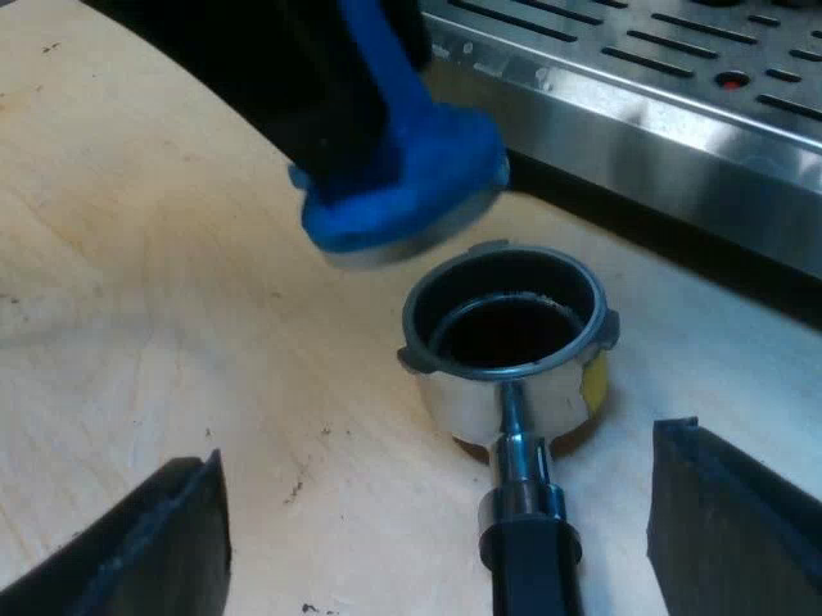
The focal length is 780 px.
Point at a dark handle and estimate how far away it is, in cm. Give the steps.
Pixel: (532, 555)
Edges: (489, 569), (576, 566)
Span in pixels = sqrt((576 - 489)**2 + (569 - 566)**2) = 87 px
Physical span ~ 2.1 cm
Depth = focal length * physical span / span in pixels = 780 * 2.1 / 87 = 18.8 cm
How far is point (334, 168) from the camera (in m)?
0.167
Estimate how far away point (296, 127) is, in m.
0.162
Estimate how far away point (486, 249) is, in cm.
25.0
